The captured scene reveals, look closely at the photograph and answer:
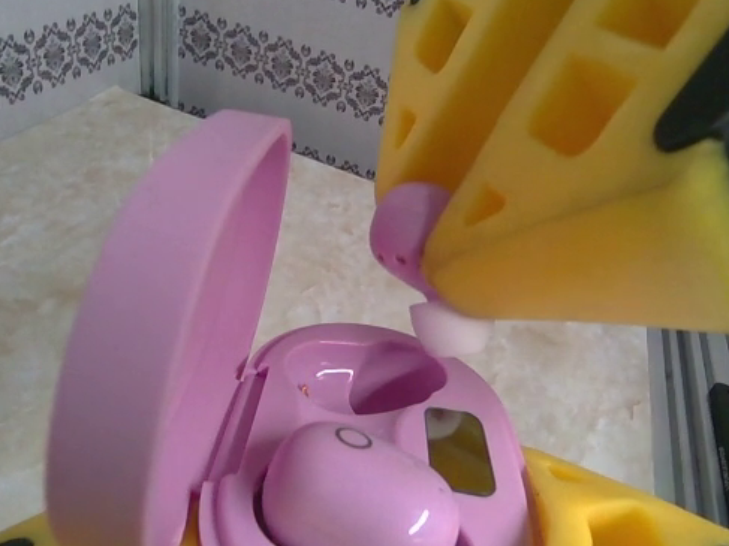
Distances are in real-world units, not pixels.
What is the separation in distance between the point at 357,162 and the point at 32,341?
1.564 ft

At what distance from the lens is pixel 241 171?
0.063 metres

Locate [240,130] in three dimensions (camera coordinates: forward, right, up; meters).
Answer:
(0.069, -0.014, 0.017)

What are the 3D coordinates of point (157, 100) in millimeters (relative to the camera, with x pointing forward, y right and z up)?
(820, -289, 241)

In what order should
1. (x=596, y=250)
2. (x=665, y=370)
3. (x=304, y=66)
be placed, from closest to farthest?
(x=596, y=250) < (x=665, y=370) < (x=304, y=66)

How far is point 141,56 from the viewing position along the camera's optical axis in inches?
31.10

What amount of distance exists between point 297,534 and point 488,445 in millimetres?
31

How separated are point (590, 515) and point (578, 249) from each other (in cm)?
3.2

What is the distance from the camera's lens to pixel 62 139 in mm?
653

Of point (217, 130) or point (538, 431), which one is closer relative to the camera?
point (217, 130)

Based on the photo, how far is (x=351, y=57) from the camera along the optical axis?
0.723m

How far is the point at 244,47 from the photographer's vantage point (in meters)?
0.764

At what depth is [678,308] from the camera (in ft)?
0.224

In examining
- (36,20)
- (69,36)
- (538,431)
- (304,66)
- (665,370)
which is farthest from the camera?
(304,66)

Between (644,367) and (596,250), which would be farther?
(644,367)

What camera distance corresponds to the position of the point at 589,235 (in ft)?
0.198

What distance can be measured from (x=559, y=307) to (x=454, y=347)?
1.9 centimetres

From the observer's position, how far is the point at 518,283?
73 mm

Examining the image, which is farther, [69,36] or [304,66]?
[304,66]

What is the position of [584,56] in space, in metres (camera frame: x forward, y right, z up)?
(0.062, 0.024, 0.023)

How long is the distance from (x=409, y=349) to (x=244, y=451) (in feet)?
0.116

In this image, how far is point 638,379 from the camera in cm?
53.6
